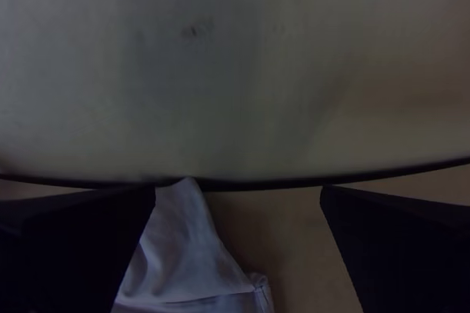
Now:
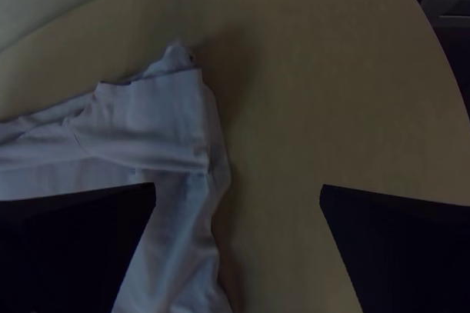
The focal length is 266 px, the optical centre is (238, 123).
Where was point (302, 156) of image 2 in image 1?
out of view
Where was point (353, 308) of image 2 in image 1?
out of view
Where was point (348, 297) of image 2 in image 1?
out of view
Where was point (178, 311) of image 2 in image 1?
out of view
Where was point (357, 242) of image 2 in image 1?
on the gripper
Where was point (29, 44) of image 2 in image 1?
hidden
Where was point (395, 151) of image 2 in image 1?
out of view
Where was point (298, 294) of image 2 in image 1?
out of view
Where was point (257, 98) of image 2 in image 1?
out of view
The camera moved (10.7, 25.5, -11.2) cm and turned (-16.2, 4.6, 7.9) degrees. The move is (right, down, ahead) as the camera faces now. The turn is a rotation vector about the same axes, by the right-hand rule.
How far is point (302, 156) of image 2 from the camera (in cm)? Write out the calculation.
Match in image 1: out of view, so can't triangulate
Depth ≈ 27.5 cm
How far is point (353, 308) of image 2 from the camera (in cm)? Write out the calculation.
Match in image 1: out of view, so can't triangulate
Depth ≈ 21.6 cm
